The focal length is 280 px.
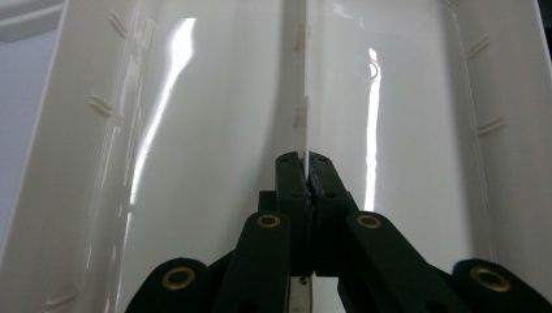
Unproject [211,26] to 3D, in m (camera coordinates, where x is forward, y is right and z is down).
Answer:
(0.188, -0.043, -0.087)

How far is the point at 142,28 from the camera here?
0.181m

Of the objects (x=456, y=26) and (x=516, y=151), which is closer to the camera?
(x=516, y=151)

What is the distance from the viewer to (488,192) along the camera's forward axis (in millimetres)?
181

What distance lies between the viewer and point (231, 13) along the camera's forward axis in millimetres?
191

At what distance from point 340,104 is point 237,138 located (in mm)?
71

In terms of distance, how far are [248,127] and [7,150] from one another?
0.650 ft

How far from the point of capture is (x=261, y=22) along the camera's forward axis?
7.53 inches

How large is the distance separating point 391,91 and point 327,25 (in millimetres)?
64

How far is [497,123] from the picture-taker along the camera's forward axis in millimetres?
178

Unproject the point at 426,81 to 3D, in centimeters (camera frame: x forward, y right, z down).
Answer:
(19.6, 10.5, -5.3)

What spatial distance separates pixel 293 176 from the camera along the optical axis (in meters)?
0.098

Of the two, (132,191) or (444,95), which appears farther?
(444,95)

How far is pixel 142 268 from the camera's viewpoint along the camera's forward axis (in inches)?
6.17

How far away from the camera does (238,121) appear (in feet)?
0.585

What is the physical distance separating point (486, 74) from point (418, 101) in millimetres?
46
